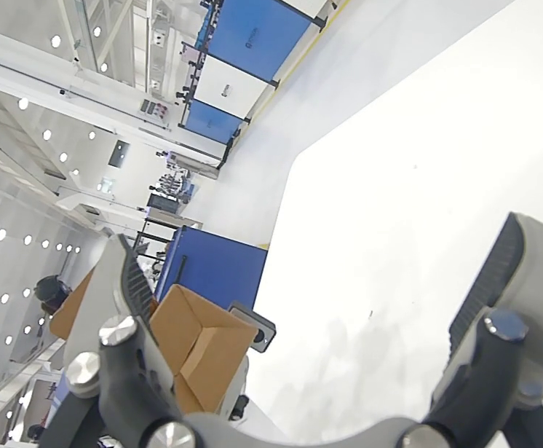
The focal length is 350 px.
quick q: pixel (22, 218) under 10m from the cam? True or false?
=> True
From the camera, how far is pixel (101, 316)? Report lengths in metres.
=> 0.09m
At what distance from the camera does the carton near (197, 350) appear? Report lengths in metres.
=> 0.29m
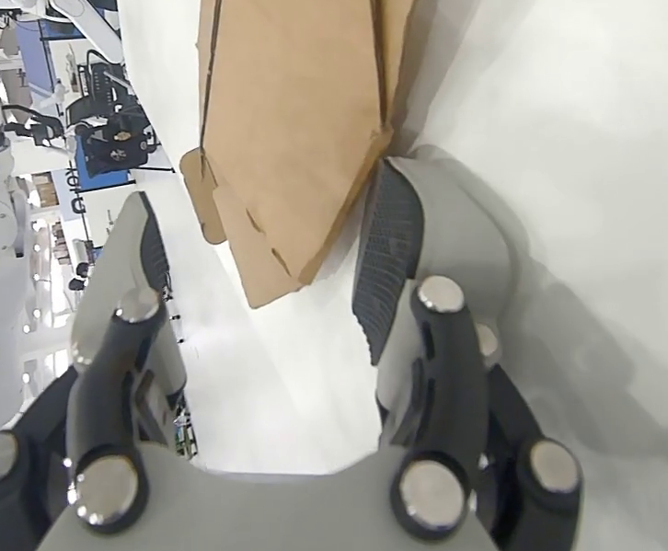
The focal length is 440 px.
quick q: pixel (567, 107) under 0.039m from the cam? True or false?
=> False
From the camera, how far is pixel (482, 550)? Report lengths in metres.
=> 0.06m
At what distance from the camera does pixel (536, 373) appear? Report lengths in metres.
=> 0.10m
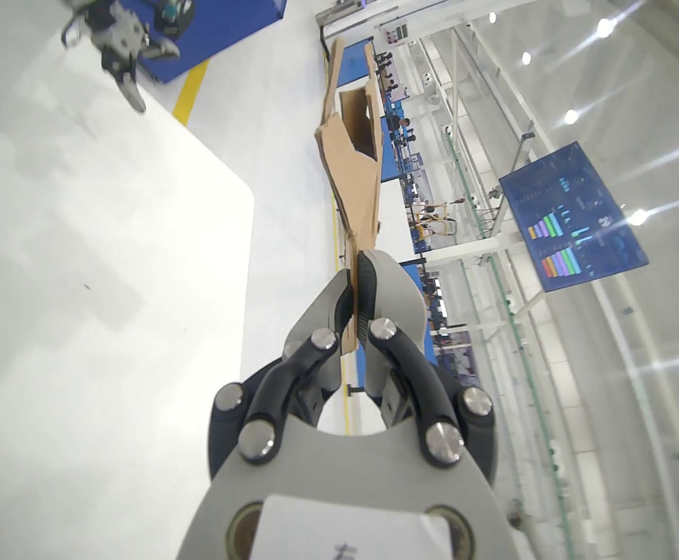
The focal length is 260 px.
quick q: pixel (462, 338) under 3.4m from the cam? True or false?
=> False
From the camera, how far is pixel (282, 206)? Report lengths in metres.
=> 2.65m
At what distance from the camera does pixel (467, 303) appear? Report lengths in metres.
=> 5.54m
